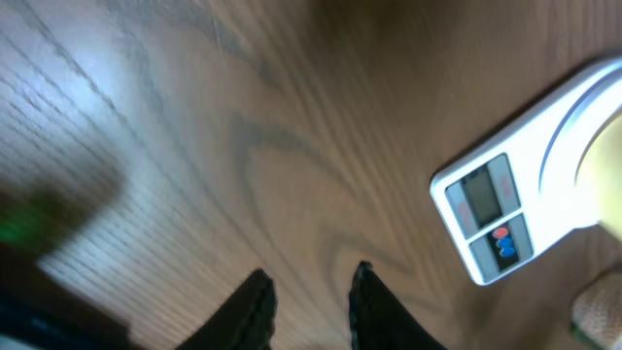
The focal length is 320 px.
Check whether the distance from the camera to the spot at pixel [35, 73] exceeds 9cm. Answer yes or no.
yes
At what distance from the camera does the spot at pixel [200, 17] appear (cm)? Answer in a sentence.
The estimated depth of the spot at pixel [200, 17] from the camera is 16.0cm.
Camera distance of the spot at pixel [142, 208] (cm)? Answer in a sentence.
The spot at pixel [142, 208] appears at a camera distance of 19.1cm.
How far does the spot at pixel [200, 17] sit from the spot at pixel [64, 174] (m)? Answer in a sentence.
The straight-line distance between the spot at pixel [64, 174] and the spot at pixel [200, 17] is 0.113m.
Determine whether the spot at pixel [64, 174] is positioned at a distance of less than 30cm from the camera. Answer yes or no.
yes
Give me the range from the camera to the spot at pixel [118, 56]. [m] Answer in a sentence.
Along the camera's viewing axis, the spot at pixel [118, 56] is 0.156m out.
